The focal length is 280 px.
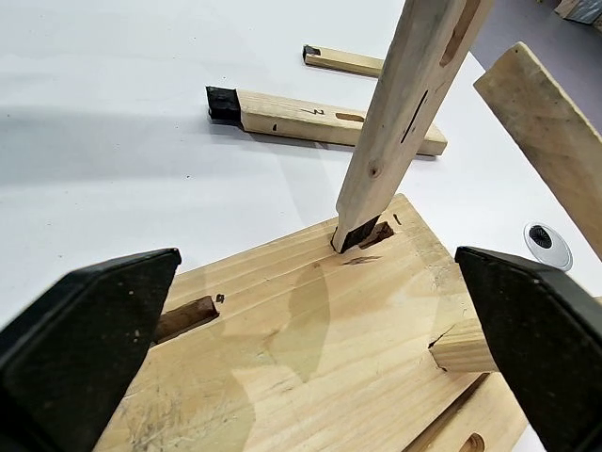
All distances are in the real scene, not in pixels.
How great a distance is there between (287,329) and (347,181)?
0.090 m

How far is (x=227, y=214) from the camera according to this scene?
8.46 inches

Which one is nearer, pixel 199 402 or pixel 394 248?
pixel 199 402

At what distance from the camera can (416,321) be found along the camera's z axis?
18.5 cm

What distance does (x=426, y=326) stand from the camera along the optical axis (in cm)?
18.5

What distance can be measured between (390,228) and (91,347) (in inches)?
7.76

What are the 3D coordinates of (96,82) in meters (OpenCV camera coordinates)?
(-0.183, -0.135, 0.243)

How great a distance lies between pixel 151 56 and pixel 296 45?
17.2 centimetres

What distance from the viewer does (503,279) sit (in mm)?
73

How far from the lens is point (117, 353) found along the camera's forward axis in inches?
2.69

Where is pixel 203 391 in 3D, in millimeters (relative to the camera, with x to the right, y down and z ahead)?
(-50, 71, 134)

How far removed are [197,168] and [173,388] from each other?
160 mm

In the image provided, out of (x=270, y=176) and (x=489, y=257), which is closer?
(x=489, y=257)

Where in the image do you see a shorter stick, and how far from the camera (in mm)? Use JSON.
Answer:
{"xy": [342, 62], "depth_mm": 344}

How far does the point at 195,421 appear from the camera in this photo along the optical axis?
12.8 centimetres

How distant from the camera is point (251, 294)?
16.4 cm

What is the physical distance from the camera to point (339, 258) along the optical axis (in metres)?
0.195

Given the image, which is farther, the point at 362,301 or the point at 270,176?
the point at 270,176
